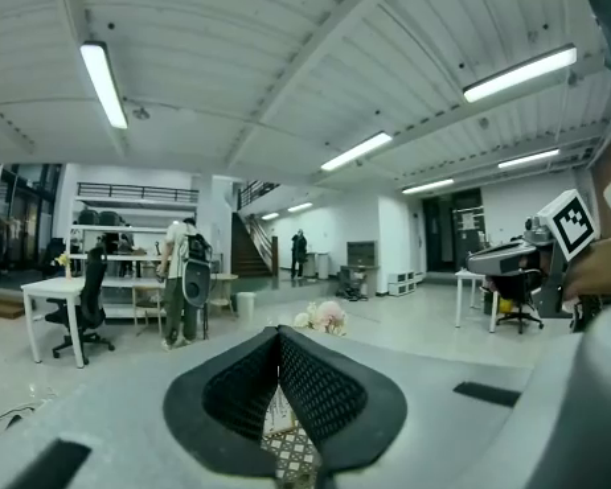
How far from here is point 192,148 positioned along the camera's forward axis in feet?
9.35

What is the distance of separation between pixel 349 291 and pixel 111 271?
17.170ft

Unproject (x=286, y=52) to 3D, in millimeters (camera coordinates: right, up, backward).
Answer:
(-105, 1717, -1343)

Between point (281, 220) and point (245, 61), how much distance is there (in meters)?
4.45

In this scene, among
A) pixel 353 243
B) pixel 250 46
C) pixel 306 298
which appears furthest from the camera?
pixel 353 243

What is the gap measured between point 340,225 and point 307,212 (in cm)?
125.7

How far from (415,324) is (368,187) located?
3233mm

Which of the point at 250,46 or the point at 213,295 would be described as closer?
the point at 250,46

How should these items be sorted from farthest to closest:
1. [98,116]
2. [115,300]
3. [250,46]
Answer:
[115,300]
[98,116]
[250,46]

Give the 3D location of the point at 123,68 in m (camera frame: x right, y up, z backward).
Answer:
(-1.651, 1.679, -0.995)

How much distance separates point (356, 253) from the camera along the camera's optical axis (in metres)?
5.01

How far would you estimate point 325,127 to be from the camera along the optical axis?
263.8 centimetres

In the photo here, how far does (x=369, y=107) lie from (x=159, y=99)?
257.7cm

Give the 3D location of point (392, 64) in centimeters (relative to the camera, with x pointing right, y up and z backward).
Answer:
(92.5, 173.0, -149.7)

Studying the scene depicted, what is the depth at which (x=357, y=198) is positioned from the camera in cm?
498.1

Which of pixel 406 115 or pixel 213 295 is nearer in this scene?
pixel 406 115

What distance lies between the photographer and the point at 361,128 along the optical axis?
2.71 metres

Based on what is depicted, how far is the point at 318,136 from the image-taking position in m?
2.88

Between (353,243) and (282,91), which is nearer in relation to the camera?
(282,91)

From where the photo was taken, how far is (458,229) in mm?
5446

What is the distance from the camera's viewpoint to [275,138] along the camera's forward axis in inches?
111.56

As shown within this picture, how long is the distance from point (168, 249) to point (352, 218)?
4.26 metres

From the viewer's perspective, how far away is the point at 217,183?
5.14 meters
